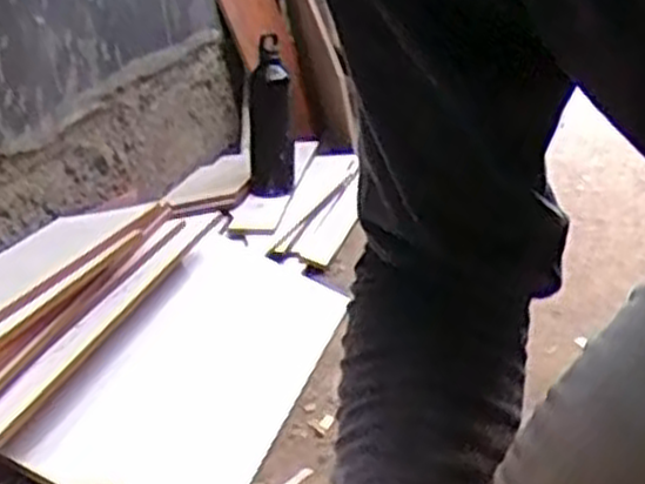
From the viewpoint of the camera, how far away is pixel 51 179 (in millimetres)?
1183

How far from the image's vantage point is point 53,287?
854 mm

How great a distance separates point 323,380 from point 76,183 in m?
0.477

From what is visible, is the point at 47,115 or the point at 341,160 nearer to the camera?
the point at 47,115

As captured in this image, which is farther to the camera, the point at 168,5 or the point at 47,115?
the point at 168,5

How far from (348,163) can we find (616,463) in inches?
59.28

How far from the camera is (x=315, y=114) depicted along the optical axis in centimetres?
204.1

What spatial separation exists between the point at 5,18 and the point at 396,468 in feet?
2.803

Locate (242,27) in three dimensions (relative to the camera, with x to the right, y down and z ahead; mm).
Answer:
(-169, -453, 1925)

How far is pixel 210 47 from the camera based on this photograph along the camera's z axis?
1810 mm

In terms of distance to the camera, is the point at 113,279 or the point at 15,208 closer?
the point at 113,279

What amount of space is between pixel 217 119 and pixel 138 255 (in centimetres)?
85.2

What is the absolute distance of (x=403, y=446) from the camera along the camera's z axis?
1.293 feet

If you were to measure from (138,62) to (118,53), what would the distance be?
72mm

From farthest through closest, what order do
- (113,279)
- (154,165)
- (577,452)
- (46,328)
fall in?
(154,165)
(113,279)
(46,328)
(577,452)

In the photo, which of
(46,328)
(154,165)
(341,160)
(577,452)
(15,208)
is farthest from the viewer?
(341,160)

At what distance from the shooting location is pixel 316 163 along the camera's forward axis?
1.705m

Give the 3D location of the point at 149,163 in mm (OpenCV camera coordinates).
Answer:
(-288, -130, 1522)

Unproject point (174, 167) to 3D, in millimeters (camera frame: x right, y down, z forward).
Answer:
(-267, -135, 1645)

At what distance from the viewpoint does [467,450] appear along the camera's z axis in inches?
16.02

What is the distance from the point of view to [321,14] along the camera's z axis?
6.572 ft

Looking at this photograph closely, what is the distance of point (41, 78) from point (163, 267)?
1.000 feet

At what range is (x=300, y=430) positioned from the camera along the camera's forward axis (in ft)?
3.116
